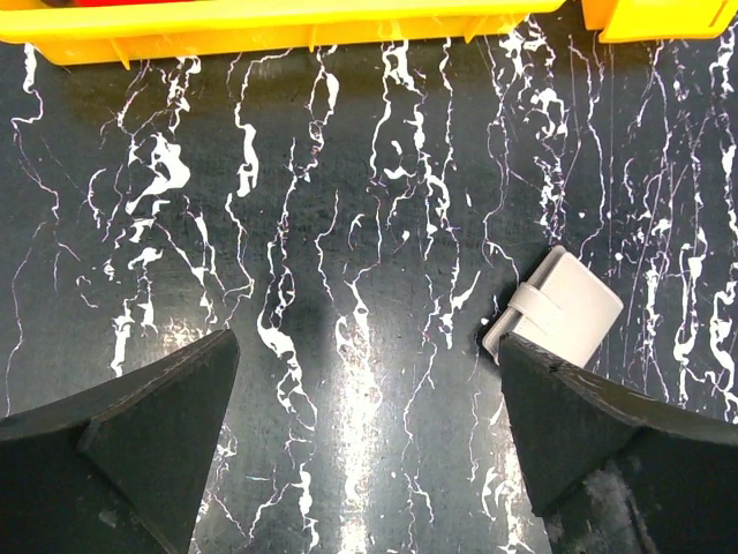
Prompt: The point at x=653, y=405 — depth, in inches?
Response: 3.4 inches.

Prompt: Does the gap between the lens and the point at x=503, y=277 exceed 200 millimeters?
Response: Yep.

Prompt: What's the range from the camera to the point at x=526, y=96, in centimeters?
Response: 37.0 centimeters.

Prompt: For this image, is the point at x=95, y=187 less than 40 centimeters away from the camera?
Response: Yep.

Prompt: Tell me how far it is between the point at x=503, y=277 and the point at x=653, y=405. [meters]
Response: 0.274 meters.

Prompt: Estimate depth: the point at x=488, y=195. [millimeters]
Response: 356 millimeters.

